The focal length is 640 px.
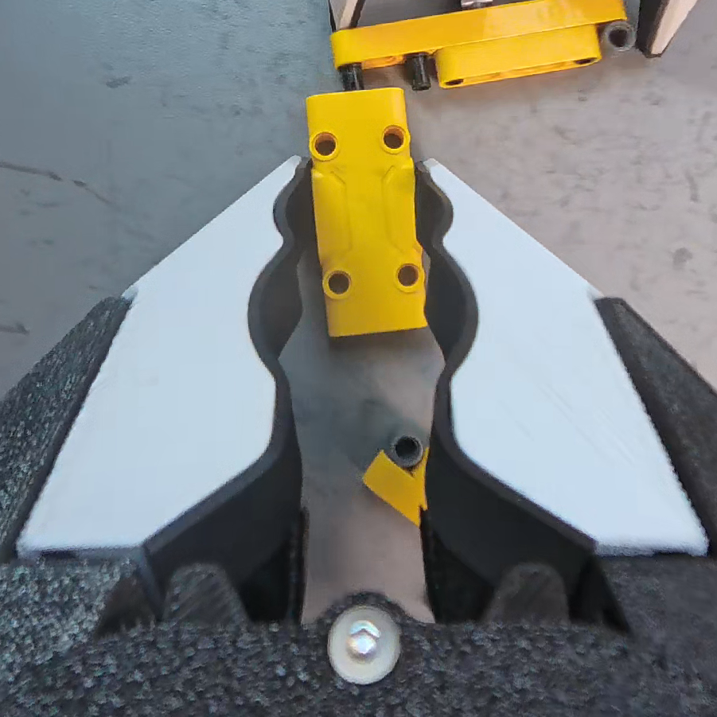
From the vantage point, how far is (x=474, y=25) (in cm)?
13.6

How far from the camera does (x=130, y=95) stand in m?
0.147

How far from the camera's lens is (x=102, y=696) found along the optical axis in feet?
0.181

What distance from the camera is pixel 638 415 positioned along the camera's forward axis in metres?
0.078

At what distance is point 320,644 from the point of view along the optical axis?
58 mm

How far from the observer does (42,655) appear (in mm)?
61

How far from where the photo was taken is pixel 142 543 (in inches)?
2.68

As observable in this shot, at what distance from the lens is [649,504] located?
7.0 cm

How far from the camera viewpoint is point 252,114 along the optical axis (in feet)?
0.485
